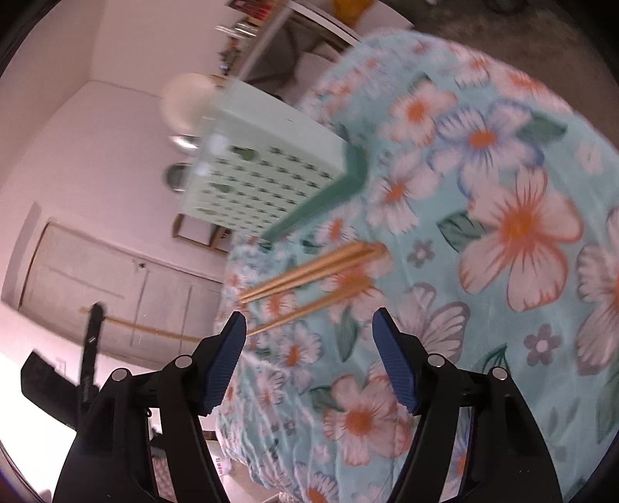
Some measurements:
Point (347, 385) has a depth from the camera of 138 millimetres.
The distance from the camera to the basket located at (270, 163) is 185 millimetres.
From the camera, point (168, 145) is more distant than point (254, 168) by 1613 millimetres.
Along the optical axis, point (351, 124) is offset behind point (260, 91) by 70 millimetres.
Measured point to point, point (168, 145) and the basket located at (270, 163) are 2278 millimetres apart.
